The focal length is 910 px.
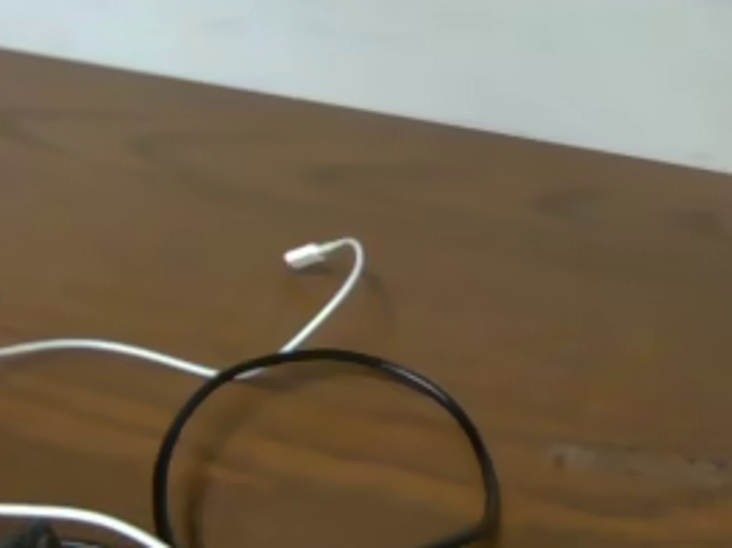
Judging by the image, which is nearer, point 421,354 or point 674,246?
point 421,354

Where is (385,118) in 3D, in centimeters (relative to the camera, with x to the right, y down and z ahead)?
(1.5, -10.5, 61.3)

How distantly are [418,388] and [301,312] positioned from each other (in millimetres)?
71

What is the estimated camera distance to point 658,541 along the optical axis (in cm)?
31.4

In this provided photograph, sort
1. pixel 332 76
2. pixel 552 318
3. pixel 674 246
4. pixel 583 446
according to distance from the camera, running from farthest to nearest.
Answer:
pixel 332 76 → pixel 674 246 → pixel 552 318 → pixel 583 446

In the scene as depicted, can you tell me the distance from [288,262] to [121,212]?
0.097m

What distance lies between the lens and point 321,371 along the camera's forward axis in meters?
0.387

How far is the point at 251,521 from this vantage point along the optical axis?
0.316 meters

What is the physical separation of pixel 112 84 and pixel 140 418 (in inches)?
13.03

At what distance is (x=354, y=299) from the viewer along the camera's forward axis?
0.435m

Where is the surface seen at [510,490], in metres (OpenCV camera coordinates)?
(0.055, 0.081, 0.333)

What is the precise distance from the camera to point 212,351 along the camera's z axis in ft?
1.291

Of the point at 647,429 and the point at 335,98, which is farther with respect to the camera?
the point at 335,98

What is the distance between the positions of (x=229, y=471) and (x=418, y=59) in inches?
13.67

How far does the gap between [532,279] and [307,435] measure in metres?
0.162

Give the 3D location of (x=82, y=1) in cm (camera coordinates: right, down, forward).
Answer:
(-18.6, -18.2, 63.8)

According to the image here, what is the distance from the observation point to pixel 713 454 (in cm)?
35.3

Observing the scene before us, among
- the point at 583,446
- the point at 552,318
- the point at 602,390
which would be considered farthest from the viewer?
the point at 552,318

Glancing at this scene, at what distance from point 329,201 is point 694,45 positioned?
0.251 m

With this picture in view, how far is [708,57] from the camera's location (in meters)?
0.550

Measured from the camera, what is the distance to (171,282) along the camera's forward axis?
436 mm

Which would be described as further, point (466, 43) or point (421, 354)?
point (466, 43)

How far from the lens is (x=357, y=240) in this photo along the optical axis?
18.90 inches
